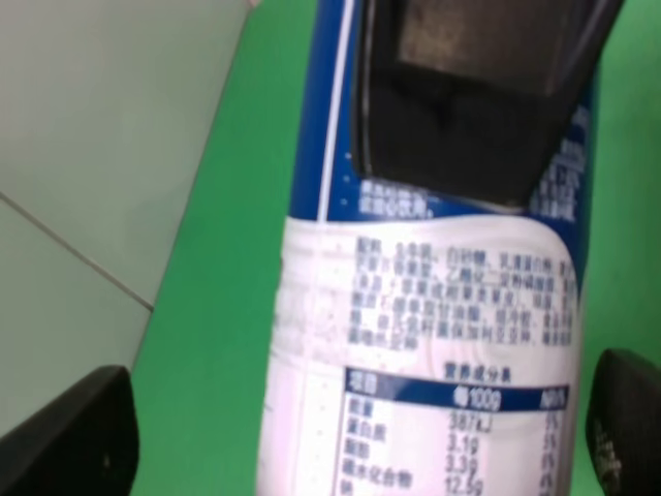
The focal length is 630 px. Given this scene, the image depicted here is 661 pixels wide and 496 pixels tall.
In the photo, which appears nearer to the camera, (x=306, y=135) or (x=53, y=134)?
(x=306, y=135)

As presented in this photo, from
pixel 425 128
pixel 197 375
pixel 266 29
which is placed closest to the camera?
pixel 425 128

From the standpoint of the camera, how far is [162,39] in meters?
0.53

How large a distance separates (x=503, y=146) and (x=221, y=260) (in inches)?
16.48

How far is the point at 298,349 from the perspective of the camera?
3.23 inches

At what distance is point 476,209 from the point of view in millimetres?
75

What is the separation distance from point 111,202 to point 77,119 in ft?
0.21

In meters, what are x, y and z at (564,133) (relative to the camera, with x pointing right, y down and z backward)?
(0.027, -0.013, -0.074)

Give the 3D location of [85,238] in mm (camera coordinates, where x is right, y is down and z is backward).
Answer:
(-178, -5, -462)

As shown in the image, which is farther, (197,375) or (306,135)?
(197,375)

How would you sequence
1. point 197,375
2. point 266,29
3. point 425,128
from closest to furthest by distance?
point 425,128
point 197,375
point 266,29

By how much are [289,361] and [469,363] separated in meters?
0.02

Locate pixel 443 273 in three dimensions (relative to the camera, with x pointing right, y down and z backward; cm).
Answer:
(1.4, 0.3, -7.4)

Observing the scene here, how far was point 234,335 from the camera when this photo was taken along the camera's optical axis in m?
0.43

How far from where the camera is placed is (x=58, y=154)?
1.473 feet

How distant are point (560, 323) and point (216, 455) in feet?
1.13

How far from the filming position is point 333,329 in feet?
0.26

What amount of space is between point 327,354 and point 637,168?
1.147ft

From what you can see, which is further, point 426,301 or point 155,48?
point 155,48

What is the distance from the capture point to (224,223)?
0.50 meters

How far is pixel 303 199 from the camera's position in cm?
8.3

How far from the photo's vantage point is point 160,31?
526mm
